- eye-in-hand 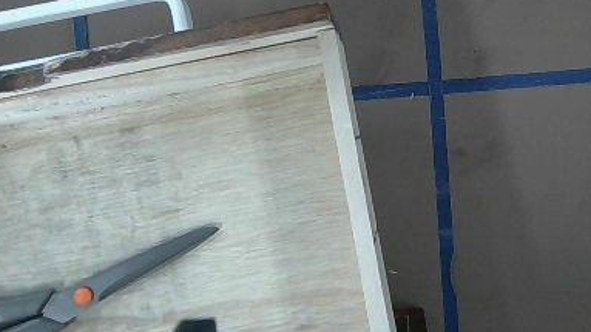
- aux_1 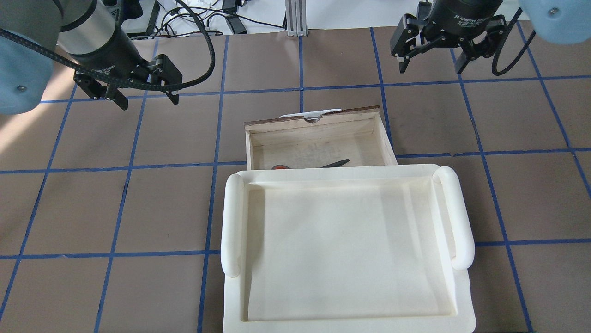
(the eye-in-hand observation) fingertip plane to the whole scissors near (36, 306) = 21.2 cm.
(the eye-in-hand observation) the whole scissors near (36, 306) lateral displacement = Left 19.7 cm.
